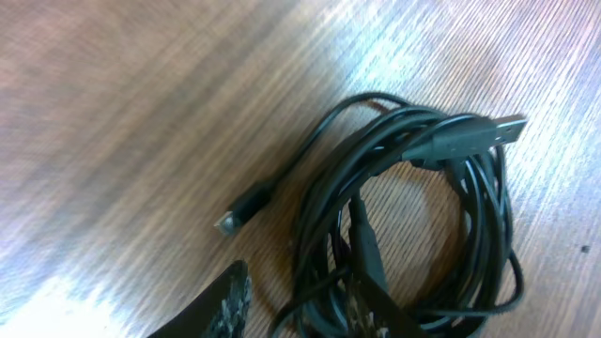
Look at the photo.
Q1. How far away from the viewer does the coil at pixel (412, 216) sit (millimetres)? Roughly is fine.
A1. Close to 145 millimeters.

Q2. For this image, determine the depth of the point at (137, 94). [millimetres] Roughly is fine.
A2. Estimated at 118 millimeters.

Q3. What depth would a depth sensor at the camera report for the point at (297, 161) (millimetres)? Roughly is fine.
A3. Approximately 132 millimeters.

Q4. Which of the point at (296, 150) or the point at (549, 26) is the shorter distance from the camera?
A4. The point at (296, 150) is the nearer one.

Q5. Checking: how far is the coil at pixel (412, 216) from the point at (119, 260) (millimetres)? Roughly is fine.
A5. Just about 125 millimeters.

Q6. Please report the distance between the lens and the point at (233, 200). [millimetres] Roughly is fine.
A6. Around 123 millimeters.

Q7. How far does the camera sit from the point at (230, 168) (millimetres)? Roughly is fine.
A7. It's 124 millimeters away.

